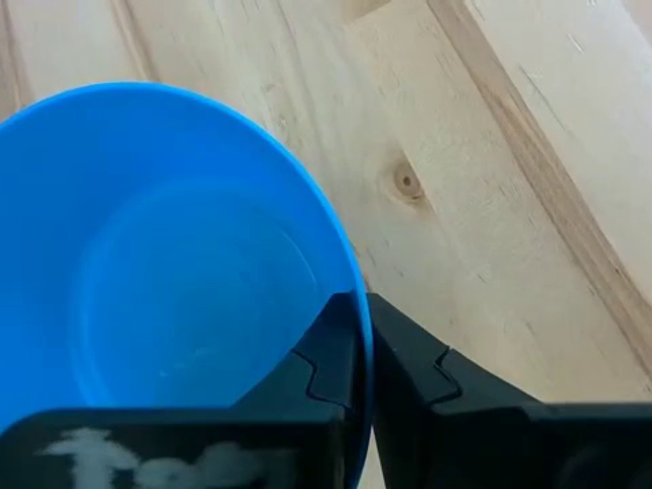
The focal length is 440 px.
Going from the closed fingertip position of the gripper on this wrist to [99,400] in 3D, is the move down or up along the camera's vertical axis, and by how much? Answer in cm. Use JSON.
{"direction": "down", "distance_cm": 3.0}

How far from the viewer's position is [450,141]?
0.512ft

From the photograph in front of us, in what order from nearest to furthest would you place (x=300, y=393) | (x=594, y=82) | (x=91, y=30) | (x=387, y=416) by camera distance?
(x=300, y=393) → (x=387, y=416) → (x=594, y=82) → (x=91, y=30)

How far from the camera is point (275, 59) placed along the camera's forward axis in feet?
0.574

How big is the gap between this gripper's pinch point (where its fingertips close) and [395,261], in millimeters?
47

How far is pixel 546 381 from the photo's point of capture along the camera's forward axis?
138 millimetres

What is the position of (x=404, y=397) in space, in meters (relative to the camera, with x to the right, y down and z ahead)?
(0.013, 0.025, 0.072)

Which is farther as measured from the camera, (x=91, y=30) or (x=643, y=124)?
(x=91, y=30)

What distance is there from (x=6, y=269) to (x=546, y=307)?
0.163m

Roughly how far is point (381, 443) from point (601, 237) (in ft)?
0.335

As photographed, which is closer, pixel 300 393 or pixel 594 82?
pixel 300 393

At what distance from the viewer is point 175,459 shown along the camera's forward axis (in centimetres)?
3.4

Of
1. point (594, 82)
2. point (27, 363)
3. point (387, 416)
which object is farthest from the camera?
point (594, 82)

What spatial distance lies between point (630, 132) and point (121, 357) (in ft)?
0.596

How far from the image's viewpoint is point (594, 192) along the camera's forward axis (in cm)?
14.4

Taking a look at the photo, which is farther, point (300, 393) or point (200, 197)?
point (200, 197)

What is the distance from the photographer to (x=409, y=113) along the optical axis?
160mm

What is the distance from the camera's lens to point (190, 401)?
0.143 metres

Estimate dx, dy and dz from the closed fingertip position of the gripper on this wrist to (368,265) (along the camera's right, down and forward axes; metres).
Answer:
(0.005, -0.011, 0.045)

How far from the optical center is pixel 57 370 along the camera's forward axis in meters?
0.132

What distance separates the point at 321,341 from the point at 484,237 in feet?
0.296

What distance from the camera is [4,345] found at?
12.3cm

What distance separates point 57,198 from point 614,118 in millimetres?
177

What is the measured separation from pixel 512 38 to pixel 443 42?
2.4 centimetres

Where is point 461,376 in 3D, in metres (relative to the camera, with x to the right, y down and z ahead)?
(0.020, 0.020, 0.067)

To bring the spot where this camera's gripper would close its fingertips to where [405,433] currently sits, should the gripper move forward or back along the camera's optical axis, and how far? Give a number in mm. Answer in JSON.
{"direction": "back", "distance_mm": 36}

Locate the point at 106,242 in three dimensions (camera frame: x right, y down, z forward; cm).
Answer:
(-7.1, -0.1, 14.2)
